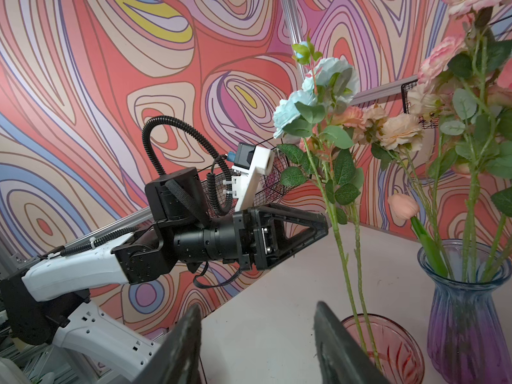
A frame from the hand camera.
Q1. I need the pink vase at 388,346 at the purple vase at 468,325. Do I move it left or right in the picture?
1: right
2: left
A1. 1

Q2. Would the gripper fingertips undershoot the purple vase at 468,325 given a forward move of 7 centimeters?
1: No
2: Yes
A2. 2

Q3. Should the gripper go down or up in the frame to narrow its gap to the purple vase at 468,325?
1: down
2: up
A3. 1

